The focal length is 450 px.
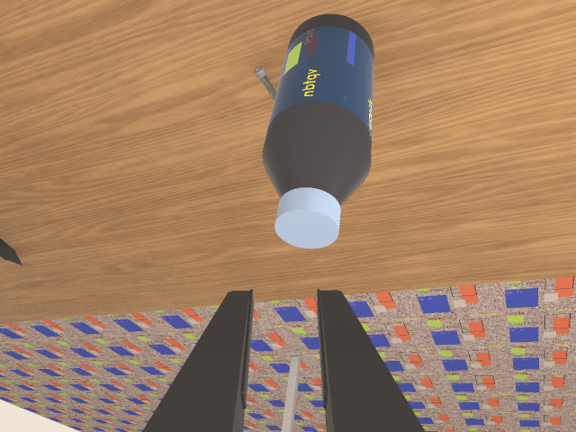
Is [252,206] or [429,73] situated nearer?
[429,73]

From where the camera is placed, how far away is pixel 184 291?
23.33 inches

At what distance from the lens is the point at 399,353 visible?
2308 millimetres

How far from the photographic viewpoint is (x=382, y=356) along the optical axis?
2372mm

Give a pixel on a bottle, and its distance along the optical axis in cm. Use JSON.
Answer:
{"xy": [320, 128], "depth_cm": 21.3}

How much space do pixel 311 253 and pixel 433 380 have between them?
7.764 feet

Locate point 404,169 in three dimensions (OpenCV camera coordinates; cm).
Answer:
(9.6, -3.8, 37.0)

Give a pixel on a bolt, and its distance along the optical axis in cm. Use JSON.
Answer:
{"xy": [265, 81], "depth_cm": 31.4}

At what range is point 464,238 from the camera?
1.405 feet

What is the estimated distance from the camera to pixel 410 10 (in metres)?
0.268

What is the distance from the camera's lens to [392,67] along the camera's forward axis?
29.9 centimetres

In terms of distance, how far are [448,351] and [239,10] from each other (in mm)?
2242

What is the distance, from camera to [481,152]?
1.131ft

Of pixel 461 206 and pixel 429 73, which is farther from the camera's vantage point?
pixel 461 206

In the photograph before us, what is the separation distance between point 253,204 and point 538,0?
27.3 cm

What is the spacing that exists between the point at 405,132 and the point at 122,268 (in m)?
0.396

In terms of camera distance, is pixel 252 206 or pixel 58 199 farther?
pixel 58 199

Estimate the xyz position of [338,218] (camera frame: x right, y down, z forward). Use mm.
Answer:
(23, 1, 207)

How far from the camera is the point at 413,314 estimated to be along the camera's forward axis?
1969mm
